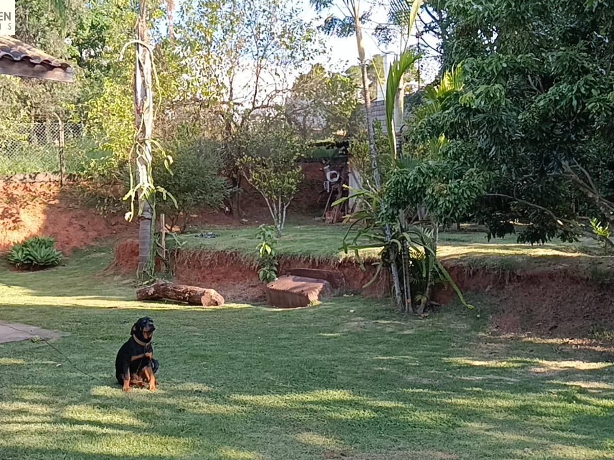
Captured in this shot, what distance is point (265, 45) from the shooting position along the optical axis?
21.8m

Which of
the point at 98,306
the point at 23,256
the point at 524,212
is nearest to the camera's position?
the point at 524,212

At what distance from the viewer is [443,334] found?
8194 millimetres

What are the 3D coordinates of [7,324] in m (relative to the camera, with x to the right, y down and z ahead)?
(-3.73, 1.17, 8.83)

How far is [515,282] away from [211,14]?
14.9 meters

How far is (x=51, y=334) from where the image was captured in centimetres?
809

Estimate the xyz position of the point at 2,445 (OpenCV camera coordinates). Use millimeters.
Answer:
(-1852, 1311, 4312)

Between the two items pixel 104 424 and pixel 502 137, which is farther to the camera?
pixel 502 137

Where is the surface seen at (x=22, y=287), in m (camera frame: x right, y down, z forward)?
(-5.44, 1.10, 13.57)

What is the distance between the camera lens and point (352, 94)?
22.4 metres

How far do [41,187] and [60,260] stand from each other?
10.0 ft

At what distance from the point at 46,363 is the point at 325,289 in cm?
506

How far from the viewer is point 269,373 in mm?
6339

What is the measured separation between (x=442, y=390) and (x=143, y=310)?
5858 millimetres

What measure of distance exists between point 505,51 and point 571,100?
1.17 m

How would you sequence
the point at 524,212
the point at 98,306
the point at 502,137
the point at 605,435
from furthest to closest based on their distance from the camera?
1. the point at 98,306
2. the point at 524,212
3. the point at 502,137
4. the point at 605,435

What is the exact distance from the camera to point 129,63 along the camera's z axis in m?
21.3

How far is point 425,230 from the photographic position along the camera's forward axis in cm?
942

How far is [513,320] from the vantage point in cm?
836

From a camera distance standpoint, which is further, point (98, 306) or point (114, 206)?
point (114, 206)

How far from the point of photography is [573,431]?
4.61 m

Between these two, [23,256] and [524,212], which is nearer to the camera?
[524,212]

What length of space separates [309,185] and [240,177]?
2.32m
